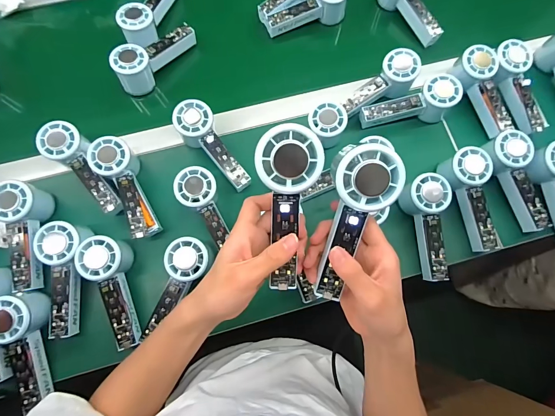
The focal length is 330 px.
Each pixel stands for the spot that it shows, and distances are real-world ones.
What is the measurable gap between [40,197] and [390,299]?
502 mm

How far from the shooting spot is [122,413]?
1.075 feet

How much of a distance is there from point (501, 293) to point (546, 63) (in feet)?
2.337

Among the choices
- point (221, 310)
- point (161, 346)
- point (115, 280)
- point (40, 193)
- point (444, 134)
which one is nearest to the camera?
point (221, 310)

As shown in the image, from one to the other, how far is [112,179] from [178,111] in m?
0.136

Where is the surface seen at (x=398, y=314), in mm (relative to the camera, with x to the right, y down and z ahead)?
(112, 99, 302)

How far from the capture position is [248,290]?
273mm

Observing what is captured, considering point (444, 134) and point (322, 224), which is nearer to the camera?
point (322, 224)

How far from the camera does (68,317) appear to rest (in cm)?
43.4

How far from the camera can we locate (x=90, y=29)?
0.713 meters

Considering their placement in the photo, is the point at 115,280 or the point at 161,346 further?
the point at 115,280

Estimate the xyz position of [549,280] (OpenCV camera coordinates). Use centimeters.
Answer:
(68.3, 18.1, 82.2)

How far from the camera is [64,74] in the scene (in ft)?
2.387

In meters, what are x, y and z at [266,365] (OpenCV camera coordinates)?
(-0.015, 0.199, 0.414)

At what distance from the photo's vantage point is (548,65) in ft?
1.914

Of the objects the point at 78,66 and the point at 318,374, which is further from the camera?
the point at 78,66

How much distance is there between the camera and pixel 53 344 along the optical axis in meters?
0.454

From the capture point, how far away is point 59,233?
0.433 meters

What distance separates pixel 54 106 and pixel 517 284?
4.199ft

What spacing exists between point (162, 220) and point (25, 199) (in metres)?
0.179

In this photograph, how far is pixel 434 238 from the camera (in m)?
0.471

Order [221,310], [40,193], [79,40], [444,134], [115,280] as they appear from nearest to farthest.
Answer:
[221,310]
[115,280]
[40,193]
[444,134]
[79,40]

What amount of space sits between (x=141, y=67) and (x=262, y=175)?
14.71 inches
